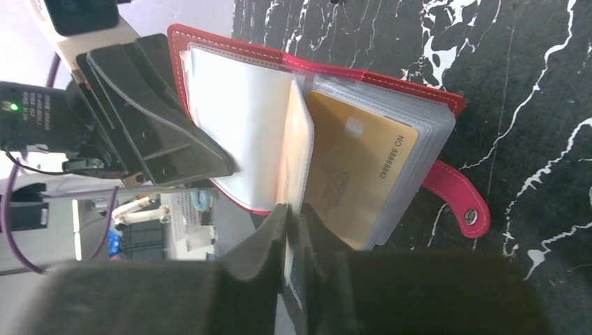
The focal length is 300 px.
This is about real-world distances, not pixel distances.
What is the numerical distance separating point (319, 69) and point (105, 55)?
0.144m

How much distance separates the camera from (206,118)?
0.172 metres

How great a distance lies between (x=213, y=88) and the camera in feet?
0.511

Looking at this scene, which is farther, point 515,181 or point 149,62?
point 149,62

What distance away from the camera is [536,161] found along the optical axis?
0.146 metres

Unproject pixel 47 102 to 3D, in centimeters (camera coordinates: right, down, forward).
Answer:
(-20.2, -5.5, 24.2)

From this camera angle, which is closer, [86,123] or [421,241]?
[421,241]

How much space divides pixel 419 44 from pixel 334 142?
115mm

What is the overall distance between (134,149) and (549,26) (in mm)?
250

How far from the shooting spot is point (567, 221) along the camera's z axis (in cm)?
13.6

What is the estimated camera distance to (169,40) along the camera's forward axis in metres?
0.148

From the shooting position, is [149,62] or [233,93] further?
[149,62]

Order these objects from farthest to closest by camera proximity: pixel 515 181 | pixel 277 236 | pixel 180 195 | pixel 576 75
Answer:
pixel 180 195, pixel 515 181, pixel 576 75, pixel 277 236

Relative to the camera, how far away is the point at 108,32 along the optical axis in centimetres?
21.6

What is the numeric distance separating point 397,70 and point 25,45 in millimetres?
764

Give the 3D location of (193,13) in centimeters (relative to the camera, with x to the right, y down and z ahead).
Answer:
(-23.6, -35.8, 68.5)

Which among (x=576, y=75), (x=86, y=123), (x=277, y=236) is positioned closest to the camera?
(x=277, y=236)

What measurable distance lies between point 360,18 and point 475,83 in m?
0.133

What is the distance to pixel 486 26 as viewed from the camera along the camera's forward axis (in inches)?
6.48

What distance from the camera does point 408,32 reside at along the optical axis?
0.709 ft

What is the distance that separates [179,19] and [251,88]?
26.02 inches

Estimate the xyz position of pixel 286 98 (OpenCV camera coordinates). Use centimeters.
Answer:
(-0.5, -3.7, 15.3)

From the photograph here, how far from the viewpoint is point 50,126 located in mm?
244
